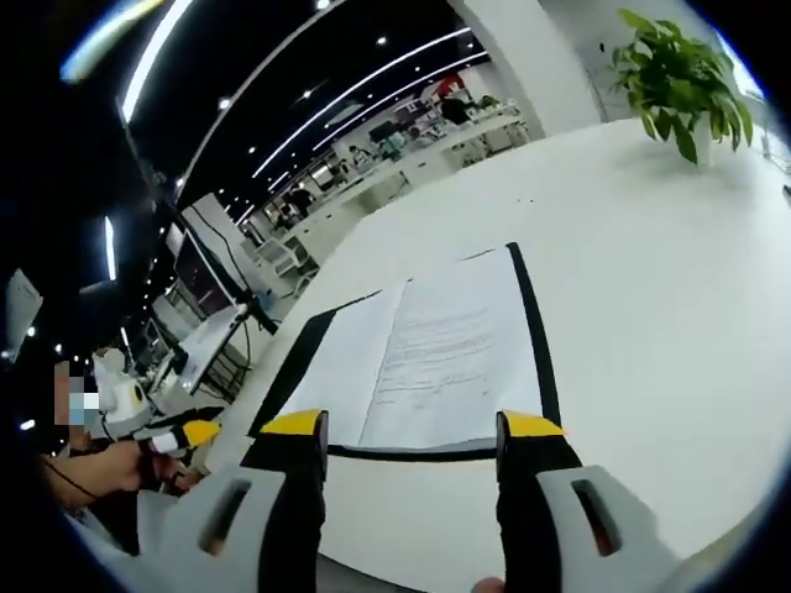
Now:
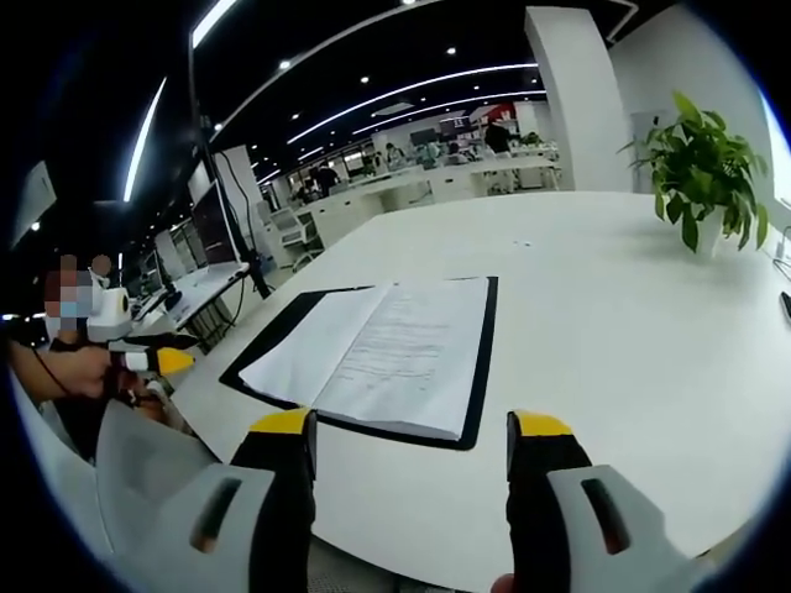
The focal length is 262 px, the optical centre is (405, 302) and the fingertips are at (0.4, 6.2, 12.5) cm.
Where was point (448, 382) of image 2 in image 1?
[510, 376]
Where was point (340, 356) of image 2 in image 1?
[374, 378]
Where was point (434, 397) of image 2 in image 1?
[500, 398]
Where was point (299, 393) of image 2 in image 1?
[339, 433]
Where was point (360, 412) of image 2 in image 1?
[417, 439]
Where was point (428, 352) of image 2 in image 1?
[473, 347]
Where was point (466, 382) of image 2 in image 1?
[530, 371]
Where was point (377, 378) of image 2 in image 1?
[424, 394]
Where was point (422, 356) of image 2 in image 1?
[468, 353]
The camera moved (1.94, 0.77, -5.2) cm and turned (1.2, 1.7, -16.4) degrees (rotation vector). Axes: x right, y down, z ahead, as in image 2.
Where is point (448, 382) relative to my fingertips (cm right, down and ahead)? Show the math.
Same point in image 1: (510, 376)
Lens distortion: too large to triangulate
Depth by eye ≈ 27.1 cm
Right of the camera ≈ 4.6 cm
Down from the camera ≈ 8.6 cm
Offset = (right, down, depth) − fingertips = (4.6, 8.6, 27.1) − (0.4, 6.2, 12.5) = (4.2, 2.4, 14.6) cm
Would closing now pinch that exact spot? no
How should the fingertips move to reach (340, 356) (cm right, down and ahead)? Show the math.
Same point in image 1: (374, 378)
Lens distortion: small
With the camera's turn undone = (374, 378) rotated by (-1.2, -1.7, 16.4) degrees = (345, 371)
Shift in y = 371 − 356 = 15 px
Pixels from centre = 371 − 302 = 69 px
Depth = (focal length × move down − pixels from centre × move ahead) / shift = (262 × 0.77 − 69 × (-5.2)) / 15 = (201.74 − (-358.8)) / 15 = 560.54 / 15 = 37.4 cm
Right of the camera ≈ -9.7 cm
Down from the camera ≈ 8.0 cm
Offset = (right, down, depth) − fingertips = (-9.7, 8.0, 37.4) − (0.4, 6.2, 12.5) = (-10.1, 1.8, 24.9) cm
Would closing now pinch that exact spot? no
